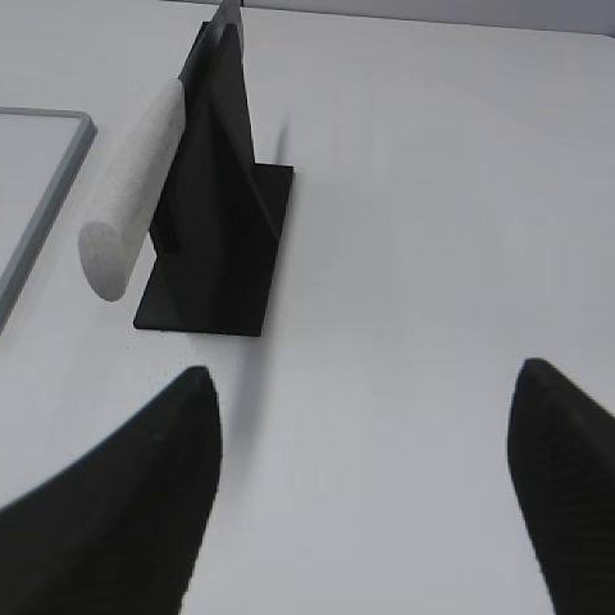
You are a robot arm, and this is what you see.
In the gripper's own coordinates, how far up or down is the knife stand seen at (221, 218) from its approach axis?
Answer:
down 2.1 in
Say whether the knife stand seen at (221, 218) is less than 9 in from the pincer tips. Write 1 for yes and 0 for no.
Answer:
0
